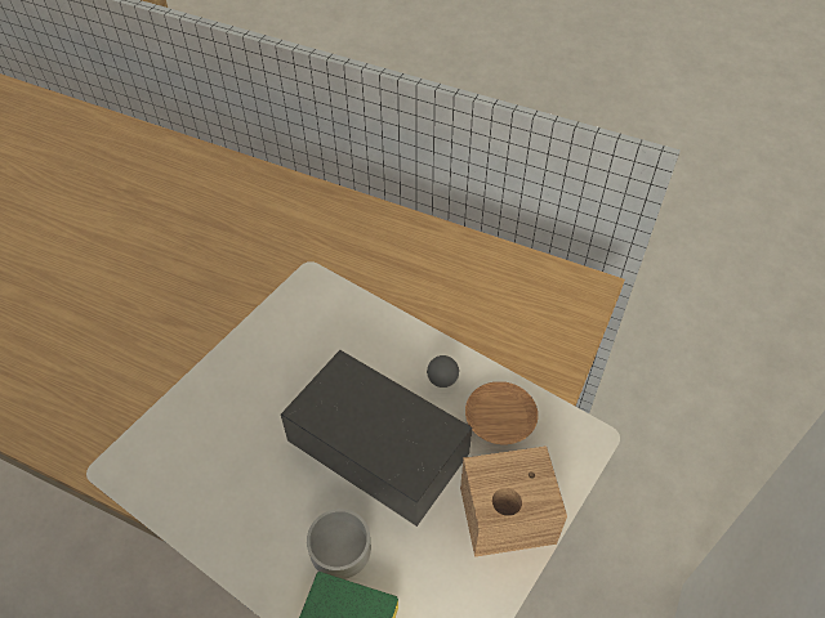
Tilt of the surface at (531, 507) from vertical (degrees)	90
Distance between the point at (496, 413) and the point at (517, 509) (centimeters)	15
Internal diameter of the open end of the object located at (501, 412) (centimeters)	8
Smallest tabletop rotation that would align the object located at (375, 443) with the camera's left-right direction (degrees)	35
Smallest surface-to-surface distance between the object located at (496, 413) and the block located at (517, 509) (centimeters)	4
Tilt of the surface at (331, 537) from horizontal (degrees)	0
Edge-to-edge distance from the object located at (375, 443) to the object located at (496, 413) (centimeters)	2
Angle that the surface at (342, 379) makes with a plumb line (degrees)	90
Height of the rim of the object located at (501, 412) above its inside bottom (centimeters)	1
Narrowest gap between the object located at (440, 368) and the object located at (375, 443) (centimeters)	5
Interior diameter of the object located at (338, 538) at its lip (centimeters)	6
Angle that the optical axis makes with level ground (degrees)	52
